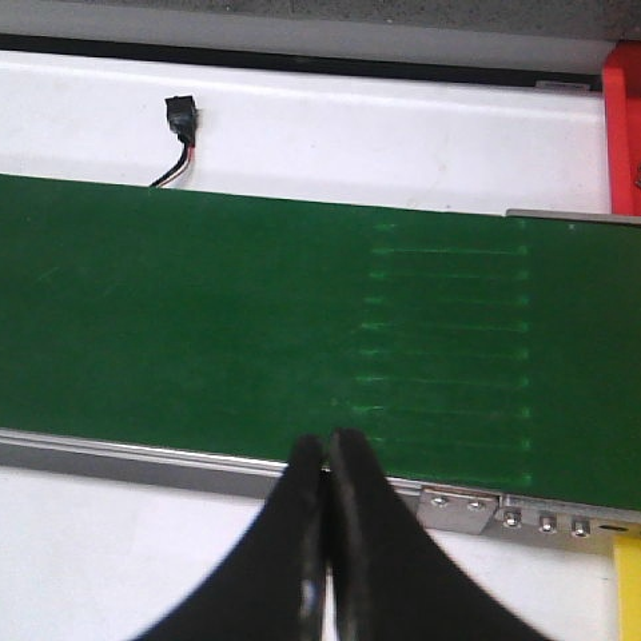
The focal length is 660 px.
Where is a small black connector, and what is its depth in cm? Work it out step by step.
Location: (183, 116)
Opposite edges: (182, 96), (182, 142)
Apparent size = 142 - 96 = 46 px
Real size ≈ 3.5 cm
Depth = focal length * real size / apparent size = 660 * 3.5 / 46 = 50.2 cm
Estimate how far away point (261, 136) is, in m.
0.48
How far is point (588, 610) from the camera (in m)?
0.32
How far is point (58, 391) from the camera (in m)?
0.32
